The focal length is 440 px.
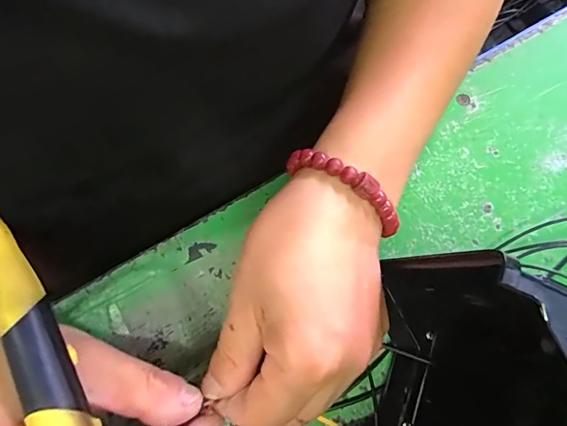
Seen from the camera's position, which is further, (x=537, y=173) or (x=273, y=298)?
(x=537, y=173)

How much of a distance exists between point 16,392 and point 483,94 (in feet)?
0.971

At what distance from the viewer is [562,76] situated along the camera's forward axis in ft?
0.938

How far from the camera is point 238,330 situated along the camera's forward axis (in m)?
0.199

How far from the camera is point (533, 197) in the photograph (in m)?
0.261

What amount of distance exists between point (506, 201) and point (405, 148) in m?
0.094

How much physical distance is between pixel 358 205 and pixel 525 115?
166 millimetres

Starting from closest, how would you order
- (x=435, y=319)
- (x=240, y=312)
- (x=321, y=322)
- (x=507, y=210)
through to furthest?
1. (x=321, y=322)
2. (x=240, y=312)
3. (x=435, y=319)
4. (x=507, y=210)

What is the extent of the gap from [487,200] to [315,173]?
132mm

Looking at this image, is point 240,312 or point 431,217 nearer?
point 240,312

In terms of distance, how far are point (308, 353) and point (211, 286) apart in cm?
11.0

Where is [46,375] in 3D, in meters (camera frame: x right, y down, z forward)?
(-0.085, 0.059, 0.178)

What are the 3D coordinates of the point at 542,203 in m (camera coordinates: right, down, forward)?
(0.162, -0.006, 0.258)

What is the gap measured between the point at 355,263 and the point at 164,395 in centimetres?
9.5

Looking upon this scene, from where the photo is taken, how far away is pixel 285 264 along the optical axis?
0.604 feet

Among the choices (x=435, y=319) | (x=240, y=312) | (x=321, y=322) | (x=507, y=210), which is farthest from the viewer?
(x=507, y=210)

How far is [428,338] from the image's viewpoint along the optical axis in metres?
0.230

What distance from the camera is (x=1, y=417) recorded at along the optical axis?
176mm

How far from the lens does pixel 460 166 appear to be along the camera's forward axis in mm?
274

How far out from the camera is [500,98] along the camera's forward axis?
0.935 ft

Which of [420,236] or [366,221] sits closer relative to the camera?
[366,221]

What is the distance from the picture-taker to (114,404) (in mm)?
192

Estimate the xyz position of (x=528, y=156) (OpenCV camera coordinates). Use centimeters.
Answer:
(16.0, -3.6, 27.0)
